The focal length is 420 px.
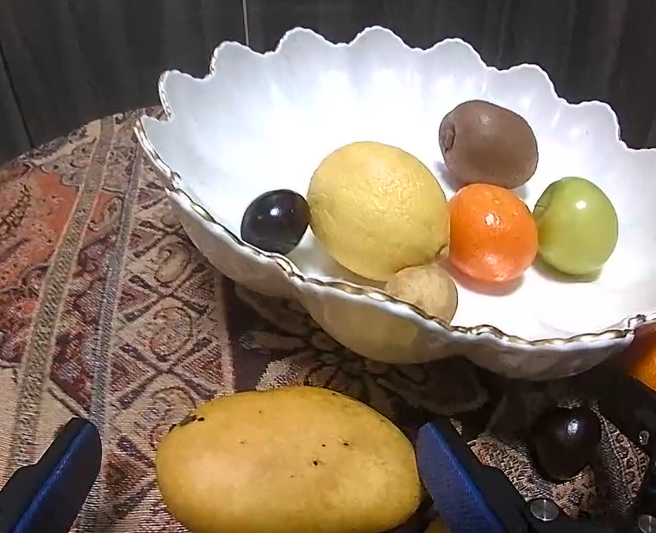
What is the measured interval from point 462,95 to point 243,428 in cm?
28.5

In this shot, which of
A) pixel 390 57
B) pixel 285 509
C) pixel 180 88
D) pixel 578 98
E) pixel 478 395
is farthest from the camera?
pixel 578 98

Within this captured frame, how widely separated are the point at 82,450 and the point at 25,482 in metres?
0.021

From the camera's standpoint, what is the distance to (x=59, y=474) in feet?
0.232

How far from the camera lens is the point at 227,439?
0.099m

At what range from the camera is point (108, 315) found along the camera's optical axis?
0.165 metres

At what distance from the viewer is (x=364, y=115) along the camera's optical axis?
0.291 metres

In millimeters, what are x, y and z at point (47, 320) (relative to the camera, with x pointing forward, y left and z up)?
(159, 126, -23)

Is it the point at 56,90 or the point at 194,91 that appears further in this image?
the point at 56,90

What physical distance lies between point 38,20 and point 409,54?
22.21 inches

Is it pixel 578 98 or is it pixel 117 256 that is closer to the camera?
pixel 117 256

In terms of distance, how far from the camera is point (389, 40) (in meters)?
0.293

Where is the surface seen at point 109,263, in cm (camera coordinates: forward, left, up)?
(18.9, 10.6, 0.3)

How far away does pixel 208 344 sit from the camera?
16.1cm

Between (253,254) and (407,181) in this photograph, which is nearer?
(253,254)

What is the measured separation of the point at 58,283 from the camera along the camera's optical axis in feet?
0.578

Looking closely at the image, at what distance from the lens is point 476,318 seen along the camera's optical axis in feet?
0.573

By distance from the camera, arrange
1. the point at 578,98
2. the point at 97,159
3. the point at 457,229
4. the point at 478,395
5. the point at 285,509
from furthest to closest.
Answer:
the point at 578,98 → the point at 97,159 → the point at 457,229 → the point at 478,395 → the point at 285,509

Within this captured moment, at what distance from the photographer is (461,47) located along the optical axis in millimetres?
287

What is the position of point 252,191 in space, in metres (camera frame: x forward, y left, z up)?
(0.215, 0.038, 0.039)

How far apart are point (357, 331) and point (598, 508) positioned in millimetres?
122

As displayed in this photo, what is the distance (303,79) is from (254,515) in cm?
26.9

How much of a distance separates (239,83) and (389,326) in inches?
8.16
